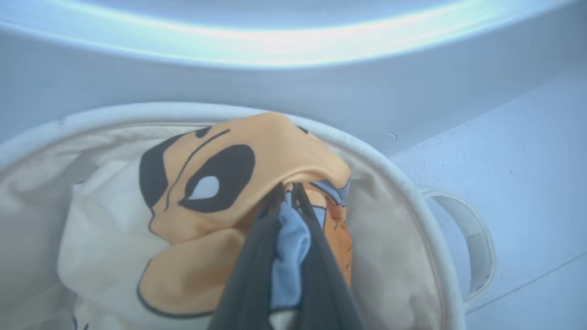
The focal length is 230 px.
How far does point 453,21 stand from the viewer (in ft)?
0.419

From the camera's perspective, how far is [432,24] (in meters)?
0.129

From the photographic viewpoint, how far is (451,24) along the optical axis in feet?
0.422

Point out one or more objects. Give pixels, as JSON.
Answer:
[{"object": "cream garment", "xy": [220, 183]}]

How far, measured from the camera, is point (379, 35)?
131mm

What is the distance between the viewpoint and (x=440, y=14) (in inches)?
4.93

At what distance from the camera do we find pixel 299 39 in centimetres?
12.9
